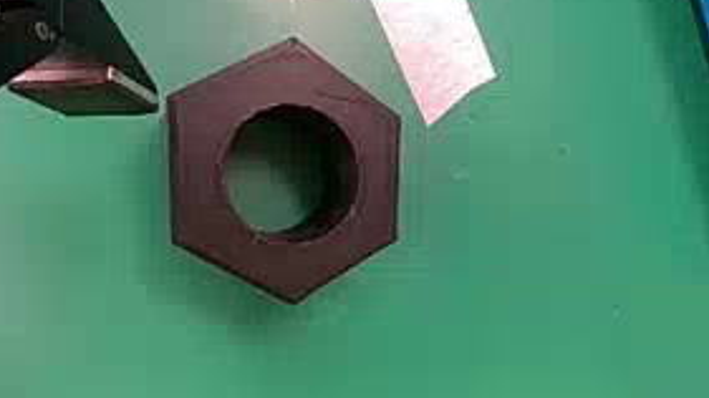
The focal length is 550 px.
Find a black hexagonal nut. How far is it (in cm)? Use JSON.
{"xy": [286, 81], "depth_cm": 19.6}
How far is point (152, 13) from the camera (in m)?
0.221
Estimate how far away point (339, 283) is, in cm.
26.9
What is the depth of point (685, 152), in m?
0.349
